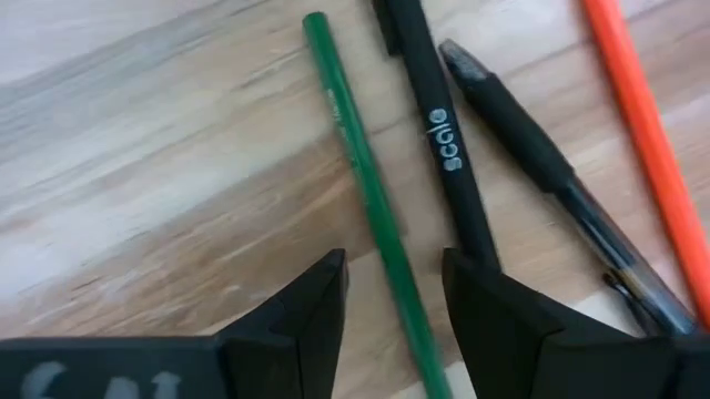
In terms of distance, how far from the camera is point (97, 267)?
0.344 ft

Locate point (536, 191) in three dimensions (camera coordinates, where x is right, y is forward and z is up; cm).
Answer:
(5.7, 11.5, 0.4)

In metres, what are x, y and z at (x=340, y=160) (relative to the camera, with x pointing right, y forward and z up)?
(-0.006, 0.110, 0.013)

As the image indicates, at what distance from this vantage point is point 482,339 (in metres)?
0.079

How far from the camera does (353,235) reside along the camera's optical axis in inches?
4.37

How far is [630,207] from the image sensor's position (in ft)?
0.387

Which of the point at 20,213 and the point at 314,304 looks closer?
the point at 314,304

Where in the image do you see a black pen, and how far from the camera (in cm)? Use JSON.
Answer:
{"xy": [444, 144], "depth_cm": 10.5}

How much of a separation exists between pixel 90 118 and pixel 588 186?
15.5cm

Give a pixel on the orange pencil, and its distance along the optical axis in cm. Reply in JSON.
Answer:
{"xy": [642, 122], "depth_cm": 11.4}

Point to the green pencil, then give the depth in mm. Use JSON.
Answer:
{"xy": [366, 187], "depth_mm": 109}

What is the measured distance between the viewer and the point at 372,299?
0.366 feet

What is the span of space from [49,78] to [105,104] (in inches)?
0.68

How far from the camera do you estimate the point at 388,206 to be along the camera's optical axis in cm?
11.1

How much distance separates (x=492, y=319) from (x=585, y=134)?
78 millimetres

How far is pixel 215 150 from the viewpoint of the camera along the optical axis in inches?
4.22

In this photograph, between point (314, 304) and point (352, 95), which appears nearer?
point (314, 304)

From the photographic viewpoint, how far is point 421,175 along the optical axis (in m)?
0.112

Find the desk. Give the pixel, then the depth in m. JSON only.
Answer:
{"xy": [133, 166], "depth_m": 0.105}

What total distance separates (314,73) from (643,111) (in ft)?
0.344

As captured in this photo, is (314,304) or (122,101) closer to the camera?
(314,304)
